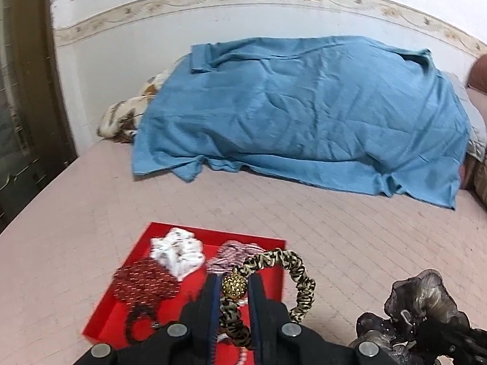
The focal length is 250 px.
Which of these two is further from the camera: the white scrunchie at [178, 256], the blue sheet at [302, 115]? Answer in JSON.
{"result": "blue sheet"}
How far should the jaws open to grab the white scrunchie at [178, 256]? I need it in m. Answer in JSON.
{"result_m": 0.074}
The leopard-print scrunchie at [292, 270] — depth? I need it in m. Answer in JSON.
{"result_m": 0.136}
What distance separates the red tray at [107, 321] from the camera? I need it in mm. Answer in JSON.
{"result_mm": 298}
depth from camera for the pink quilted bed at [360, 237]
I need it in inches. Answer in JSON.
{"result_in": 17.4}
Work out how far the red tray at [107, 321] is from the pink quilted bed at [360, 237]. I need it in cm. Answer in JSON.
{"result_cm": 45.8}
